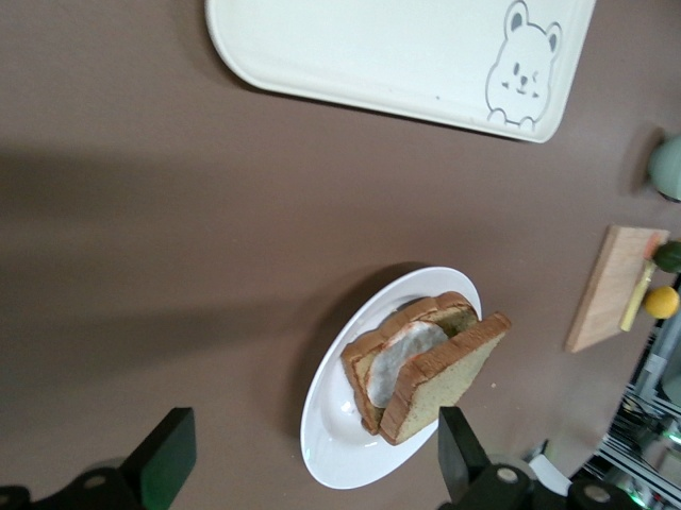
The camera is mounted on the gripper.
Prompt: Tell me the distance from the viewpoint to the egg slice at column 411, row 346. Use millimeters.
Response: 348

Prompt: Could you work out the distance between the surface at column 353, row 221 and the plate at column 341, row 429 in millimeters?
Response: 191

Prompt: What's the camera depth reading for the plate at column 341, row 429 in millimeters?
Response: 370

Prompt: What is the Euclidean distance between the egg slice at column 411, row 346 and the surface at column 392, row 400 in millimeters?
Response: 47

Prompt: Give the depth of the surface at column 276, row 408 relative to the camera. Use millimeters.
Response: 326

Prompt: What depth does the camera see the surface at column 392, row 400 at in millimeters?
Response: 329

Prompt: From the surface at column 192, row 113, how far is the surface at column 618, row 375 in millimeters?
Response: 1228

